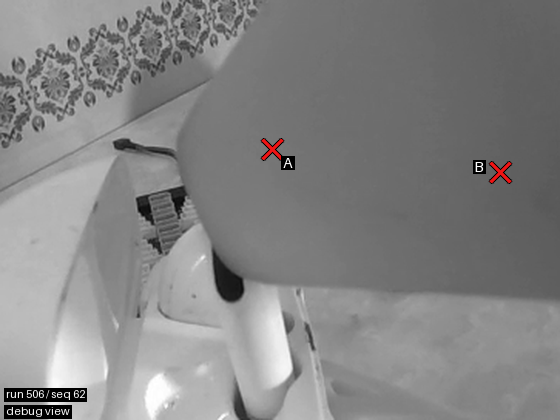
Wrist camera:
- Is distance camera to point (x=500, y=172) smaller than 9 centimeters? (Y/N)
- Y
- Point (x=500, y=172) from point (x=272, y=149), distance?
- 1.7 centimeters
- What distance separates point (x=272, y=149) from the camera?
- 4.7 centimeters
